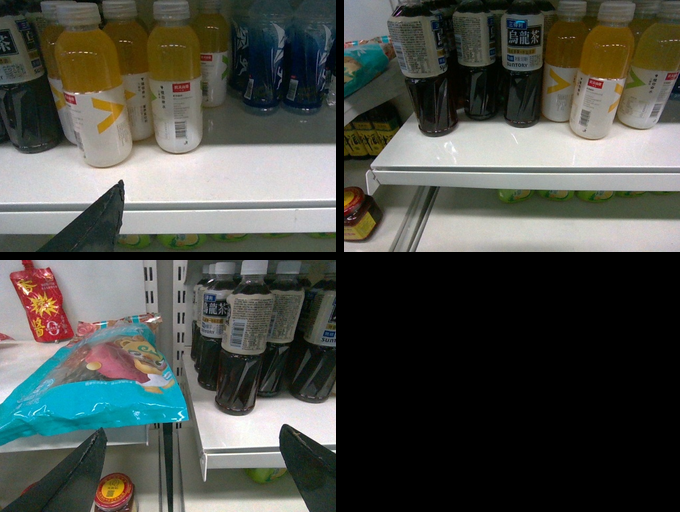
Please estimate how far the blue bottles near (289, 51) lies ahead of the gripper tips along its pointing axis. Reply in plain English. The fingertips would draw even with the blue bottles near (289, 51) after a forward move of 36.8 cm.
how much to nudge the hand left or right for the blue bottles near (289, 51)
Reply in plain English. The arm's lateral step to align the jaws with the blue bottles near (289, 51) is 11.9 cm right.
